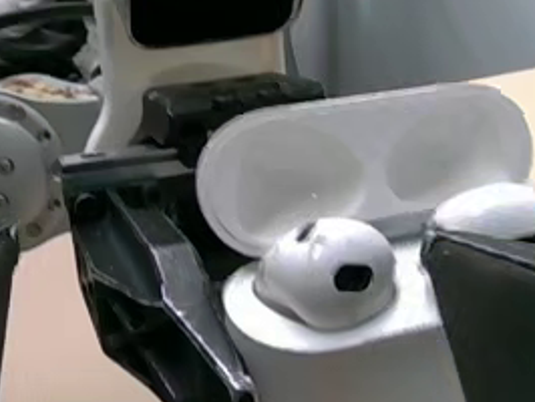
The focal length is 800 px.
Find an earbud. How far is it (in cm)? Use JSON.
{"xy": [324, 276], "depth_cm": 11.6}
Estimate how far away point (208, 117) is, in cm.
18.1
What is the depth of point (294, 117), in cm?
14.9
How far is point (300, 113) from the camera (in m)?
0.149
